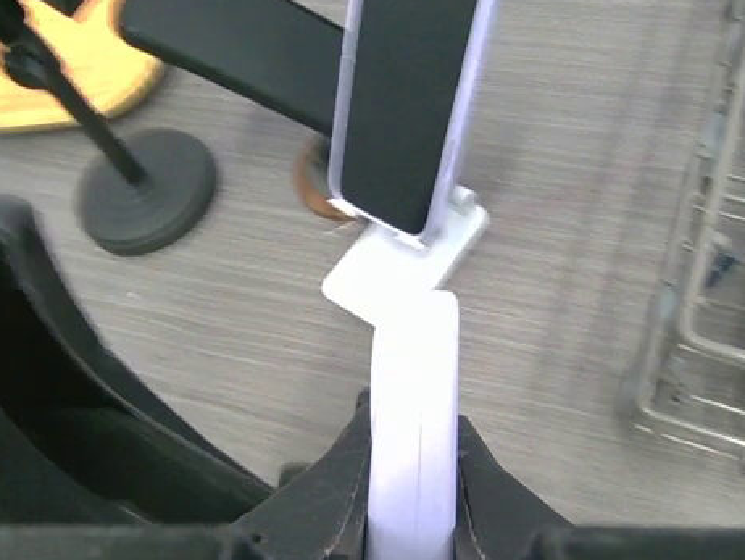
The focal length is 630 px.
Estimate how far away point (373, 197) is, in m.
0.365
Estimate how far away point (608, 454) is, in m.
0.353
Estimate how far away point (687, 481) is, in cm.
34.0
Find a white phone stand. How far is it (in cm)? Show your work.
Pixel: (387, 267)
Opposite edges: (329, 299), (485, 208)
Size in pixels = sqrt((485 - 329)**2 + (299 - 208)**2) = 181 px
Real size ~ 12.0 cm
Distance = focal length * real size / size in pixels = 630 * 12.0 / 181 = 41.8 cm
